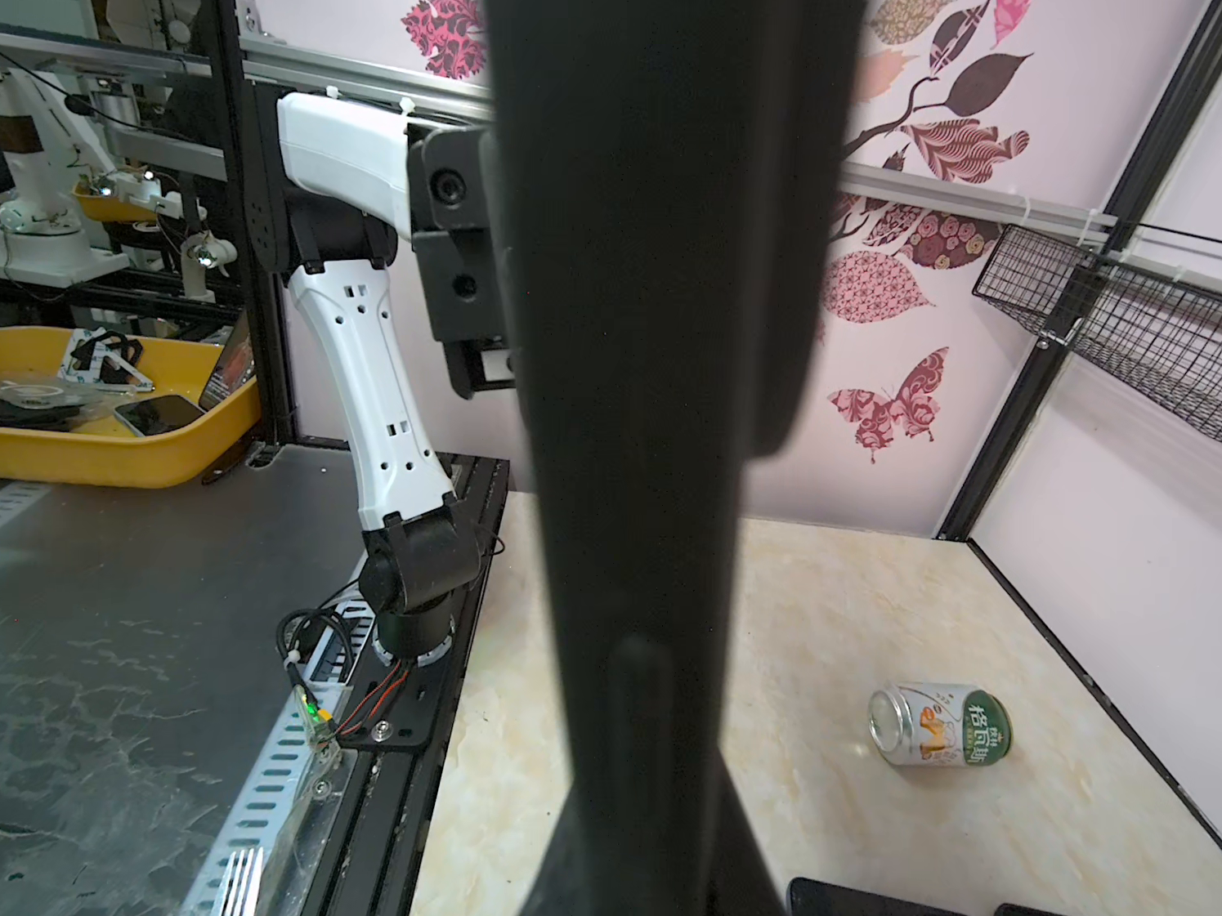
[request] Which way should a virtual pan shift the view, right or left, so that the phone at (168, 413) drifts toward the edge?
[reply] Right
[request] Gust hitting the phone on its centre-facing side: would it move right or left in the photo?
[reply] Left
